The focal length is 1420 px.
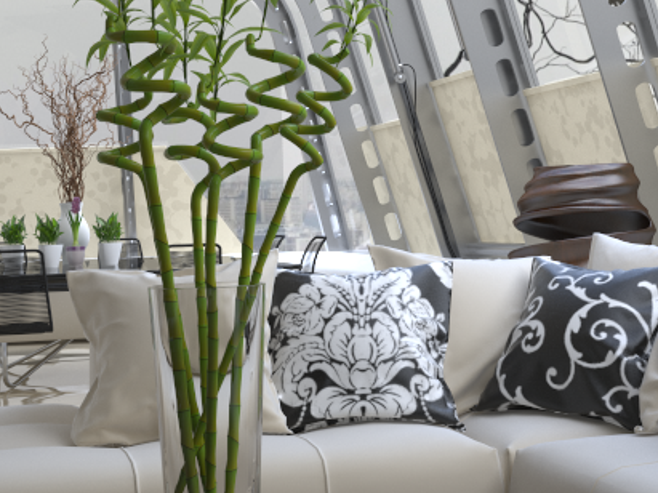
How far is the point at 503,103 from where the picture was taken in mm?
7984

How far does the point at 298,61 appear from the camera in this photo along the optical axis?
8.15 ft

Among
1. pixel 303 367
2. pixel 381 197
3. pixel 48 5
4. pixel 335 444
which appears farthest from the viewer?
pixel 48 5

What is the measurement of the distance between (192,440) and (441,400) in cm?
157

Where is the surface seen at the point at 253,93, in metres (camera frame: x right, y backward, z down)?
(-0.13, -2.49, -0.27)

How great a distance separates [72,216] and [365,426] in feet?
21.1

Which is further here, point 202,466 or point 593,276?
point 593,276

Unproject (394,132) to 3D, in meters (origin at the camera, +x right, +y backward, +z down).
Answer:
(0.49, -10.44, -0.85)

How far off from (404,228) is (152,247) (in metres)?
2.91

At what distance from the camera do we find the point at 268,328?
12.9ft

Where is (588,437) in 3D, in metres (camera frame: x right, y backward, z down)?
(0.64, -3.53, 0.47)

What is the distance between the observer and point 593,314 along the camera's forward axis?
386cm

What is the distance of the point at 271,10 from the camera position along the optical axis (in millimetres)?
12165

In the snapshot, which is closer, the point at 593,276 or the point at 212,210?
the point at 212,210

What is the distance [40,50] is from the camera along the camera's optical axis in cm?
1244

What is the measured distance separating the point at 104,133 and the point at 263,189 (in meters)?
1.50

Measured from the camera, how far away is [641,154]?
6.52 m

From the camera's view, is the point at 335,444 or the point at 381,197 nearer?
the point at 335,444

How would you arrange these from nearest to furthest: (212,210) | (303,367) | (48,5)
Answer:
(212,210)
(303,367)
(48,5)

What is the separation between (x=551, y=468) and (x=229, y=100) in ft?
31.2

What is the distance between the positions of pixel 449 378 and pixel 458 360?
0.19 feet

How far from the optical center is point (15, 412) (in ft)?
14.2

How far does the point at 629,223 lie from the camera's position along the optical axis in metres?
5.92
